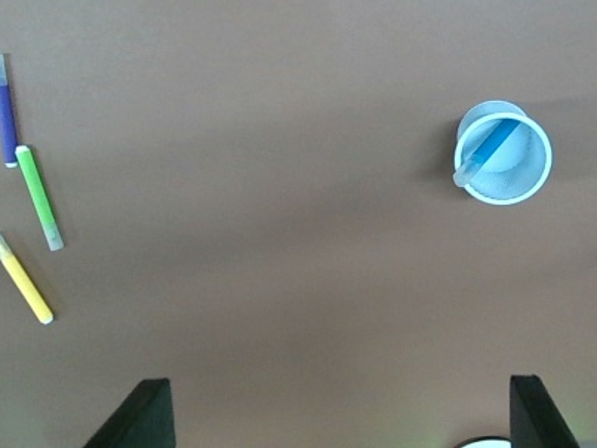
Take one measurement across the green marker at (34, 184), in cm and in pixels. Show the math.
Real size ≈ 13.3 cm
Endpoints: (21, 146), (57, 250)
Size in pixels = sqrt((57 - 21)^2 + (250 - 146)^2) = 110 px
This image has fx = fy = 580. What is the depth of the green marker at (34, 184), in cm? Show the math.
Distance = focal length * real size / size in pixels = 580 * 13.3 / 110 = 70.1 cm
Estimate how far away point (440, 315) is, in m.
0.701
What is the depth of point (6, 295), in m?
0.744
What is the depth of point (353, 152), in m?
0.653
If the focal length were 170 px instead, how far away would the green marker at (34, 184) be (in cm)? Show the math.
Distance = focal length * real size / size in pixels = 170 * 13.3 / 110 = 20.6 cm
